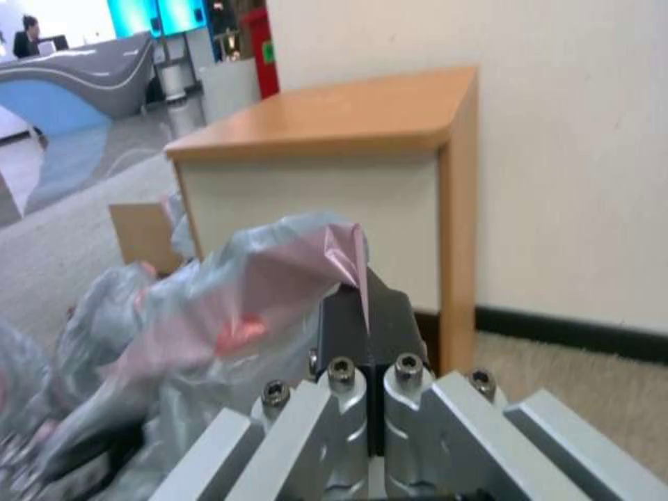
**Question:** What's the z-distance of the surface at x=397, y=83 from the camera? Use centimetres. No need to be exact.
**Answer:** Maybe 59 centimetres.

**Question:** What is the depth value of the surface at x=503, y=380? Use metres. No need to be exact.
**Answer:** It's 0.70 metres away.

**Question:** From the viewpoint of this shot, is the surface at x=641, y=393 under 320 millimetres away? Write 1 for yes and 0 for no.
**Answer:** 0

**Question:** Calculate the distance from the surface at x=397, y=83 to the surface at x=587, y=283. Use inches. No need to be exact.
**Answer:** 20 inches

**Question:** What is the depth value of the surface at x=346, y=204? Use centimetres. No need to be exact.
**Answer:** Somewhere near 42 centimetres.

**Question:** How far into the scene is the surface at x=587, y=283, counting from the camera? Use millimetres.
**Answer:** Depth: 698 millimetres.

